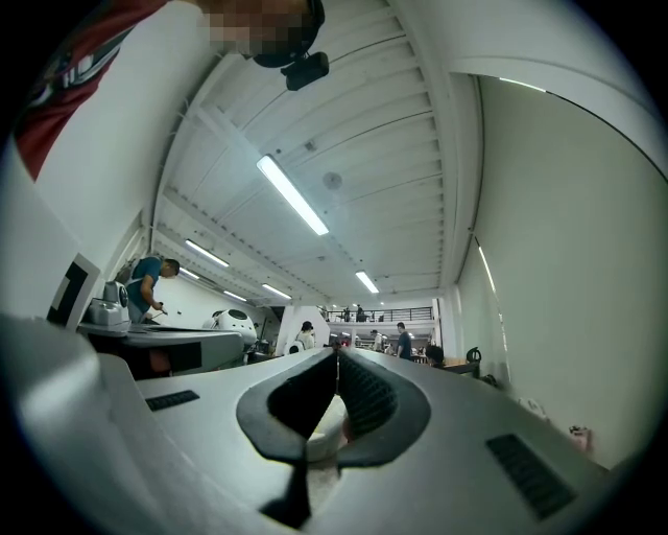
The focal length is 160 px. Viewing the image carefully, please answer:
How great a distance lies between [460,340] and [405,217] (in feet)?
8.925

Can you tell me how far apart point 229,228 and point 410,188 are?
354.7 cm

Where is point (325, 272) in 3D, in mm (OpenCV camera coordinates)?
(-350, 112, 4285)

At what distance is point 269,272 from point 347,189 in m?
3.610

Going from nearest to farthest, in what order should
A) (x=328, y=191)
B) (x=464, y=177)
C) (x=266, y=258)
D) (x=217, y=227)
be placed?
1. (x=464, y=177)
2. (x=328, y=191)
3. (x=217, y=227)
4. (x=266, y=258)

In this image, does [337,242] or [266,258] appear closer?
[337,242]

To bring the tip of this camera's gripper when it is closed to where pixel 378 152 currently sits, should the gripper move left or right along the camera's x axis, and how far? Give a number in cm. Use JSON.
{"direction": "right", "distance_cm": 48.0}

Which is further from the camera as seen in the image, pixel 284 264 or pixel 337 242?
pixel 284 264

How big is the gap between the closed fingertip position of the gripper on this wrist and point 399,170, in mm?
2210

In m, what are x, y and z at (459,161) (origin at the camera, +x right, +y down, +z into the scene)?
(1.254, -1.099, 1.182)

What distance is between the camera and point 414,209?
2.215 metres

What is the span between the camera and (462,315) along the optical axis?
106.13 inches

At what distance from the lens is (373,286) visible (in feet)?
13.134

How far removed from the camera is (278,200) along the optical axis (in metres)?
2.288

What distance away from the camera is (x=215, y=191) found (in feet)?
7.034

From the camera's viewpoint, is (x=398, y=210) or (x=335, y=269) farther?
(x=335, y=269)

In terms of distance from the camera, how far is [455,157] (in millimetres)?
1204

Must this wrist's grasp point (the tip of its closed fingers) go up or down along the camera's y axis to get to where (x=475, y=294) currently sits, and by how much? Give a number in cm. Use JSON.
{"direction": "down", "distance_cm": 36.6}

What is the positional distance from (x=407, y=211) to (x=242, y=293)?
20.077 ft

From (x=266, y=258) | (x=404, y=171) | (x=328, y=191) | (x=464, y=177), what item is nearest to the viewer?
(x=464, y=177)

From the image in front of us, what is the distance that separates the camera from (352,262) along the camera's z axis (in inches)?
146.57

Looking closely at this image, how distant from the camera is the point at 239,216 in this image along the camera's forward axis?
2.655 metres

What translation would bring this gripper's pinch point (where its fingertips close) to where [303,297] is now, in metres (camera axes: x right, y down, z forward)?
(-1.220, 0.979, 5.315)

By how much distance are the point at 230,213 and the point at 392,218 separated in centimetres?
299.8

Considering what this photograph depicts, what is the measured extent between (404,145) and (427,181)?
59.6 cm

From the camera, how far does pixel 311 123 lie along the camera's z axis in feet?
4.386

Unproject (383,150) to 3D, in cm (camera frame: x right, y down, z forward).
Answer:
(53.1, -136.3, 153.7)
